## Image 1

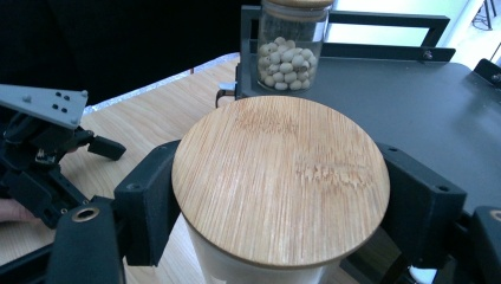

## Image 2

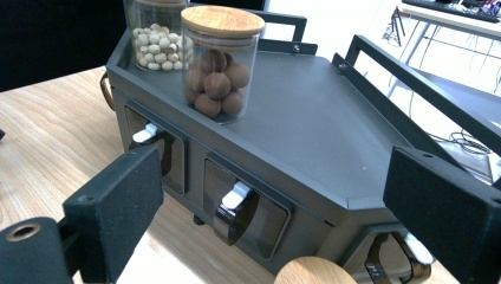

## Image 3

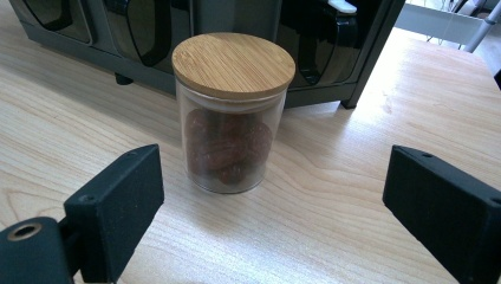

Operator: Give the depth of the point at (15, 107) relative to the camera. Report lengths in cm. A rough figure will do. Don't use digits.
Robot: Nineteen centimetres
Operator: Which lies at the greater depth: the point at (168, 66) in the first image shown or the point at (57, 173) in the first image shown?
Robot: The point at (168, 66) in the first image shown
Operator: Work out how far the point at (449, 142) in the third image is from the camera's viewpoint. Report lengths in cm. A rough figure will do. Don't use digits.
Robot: Twenty-two centimetres
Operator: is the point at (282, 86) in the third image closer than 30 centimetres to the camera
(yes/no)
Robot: Yes
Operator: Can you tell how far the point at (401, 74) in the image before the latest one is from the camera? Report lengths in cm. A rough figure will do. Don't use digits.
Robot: Twenty-five centimetres
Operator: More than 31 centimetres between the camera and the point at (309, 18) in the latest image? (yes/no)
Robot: No
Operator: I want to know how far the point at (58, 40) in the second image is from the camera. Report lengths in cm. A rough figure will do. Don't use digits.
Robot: One hundred six centimetres
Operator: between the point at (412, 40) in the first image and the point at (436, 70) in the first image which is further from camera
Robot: The point at (412, 40) in the first image
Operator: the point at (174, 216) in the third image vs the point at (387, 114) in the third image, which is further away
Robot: The point at (387, 114) in the third image
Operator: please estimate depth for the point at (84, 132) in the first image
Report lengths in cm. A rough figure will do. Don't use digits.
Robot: Thirty centimetres
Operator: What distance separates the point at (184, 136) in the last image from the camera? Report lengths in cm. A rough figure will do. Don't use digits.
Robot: Fourteen centimetres
